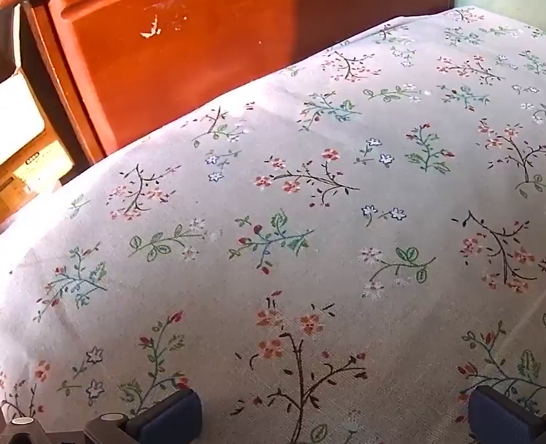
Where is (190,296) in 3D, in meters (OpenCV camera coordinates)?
(-0.040, 0.035, 0.194)

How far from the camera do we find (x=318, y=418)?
143 mm

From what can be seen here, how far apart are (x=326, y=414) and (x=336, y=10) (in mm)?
357

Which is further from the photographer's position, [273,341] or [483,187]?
[483,187]

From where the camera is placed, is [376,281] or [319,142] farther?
[319,142]

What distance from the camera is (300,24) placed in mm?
349

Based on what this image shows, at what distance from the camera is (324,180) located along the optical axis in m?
0.240

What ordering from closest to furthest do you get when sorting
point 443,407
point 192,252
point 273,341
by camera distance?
point 443,407, point 273,341, point 192,252

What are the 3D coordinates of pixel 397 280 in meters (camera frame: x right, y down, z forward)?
(0.057, 0.027, 0.184)

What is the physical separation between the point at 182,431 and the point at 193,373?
0.146ft

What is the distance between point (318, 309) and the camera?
0.179m

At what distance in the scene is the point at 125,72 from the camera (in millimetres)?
284

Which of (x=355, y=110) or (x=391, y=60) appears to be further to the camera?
(x=391, y=60)

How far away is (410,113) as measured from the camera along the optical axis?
28.3cm

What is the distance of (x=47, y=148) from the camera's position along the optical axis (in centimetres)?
40.4

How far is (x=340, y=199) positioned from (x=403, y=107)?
0.113m

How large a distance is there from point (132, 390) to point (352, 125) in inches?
8.43

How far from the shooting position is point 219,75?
332mm

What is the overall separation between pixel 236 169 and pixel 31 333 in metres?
0.156

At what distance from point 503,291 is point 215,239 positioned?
5.85 inches

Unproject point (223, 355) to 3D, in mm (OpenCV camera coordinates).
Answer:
(-22, 56, 169)

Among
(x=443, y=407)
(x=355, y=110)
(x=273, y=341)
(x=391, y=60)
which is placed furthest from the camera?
(x=391, y=60)

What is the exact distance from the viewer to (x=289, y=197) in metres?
0.234
